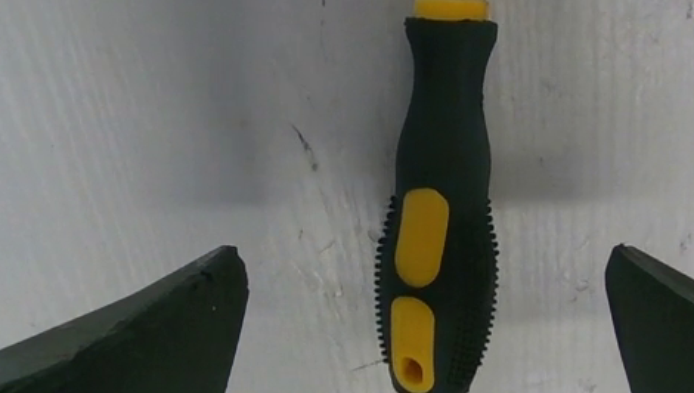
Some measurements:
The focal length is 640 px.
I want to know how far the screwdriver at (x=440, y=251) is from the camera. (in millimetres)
143 millimetres.
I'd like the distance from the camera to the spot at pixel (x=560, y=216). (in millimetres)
167 millimetres.
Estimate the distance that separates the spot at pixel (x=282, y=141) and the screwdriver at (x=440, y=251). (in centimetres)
5.2 centimetres.
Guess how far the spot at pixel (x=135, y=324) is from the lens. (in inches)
4.0 inches.
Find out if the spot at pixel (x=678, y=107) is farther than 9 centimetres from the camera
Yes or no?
Yes.
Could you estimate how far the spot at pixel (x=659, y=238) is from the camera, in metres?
0.167 metres.
